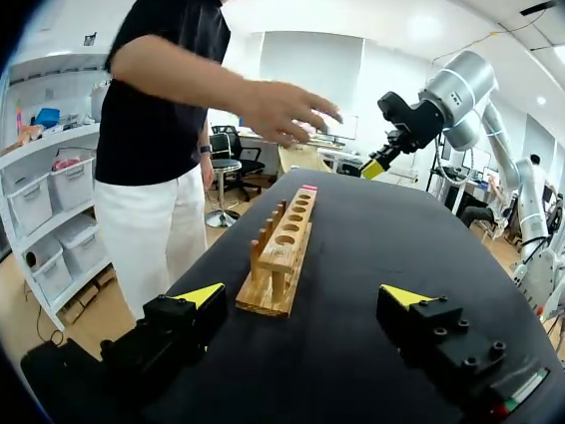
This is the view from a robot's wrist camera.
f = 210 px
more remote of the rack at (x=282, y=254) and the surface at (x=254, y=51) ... The surface at (x=254, y=51).
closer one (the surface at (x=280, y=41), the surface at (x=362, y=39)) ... The surface at (x=362, y=39).
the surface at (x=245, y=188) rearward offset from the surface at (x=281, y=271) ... 2.6 m.
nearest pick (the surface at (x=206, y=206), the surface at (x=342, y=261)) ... The surface at (x=342, y=261).
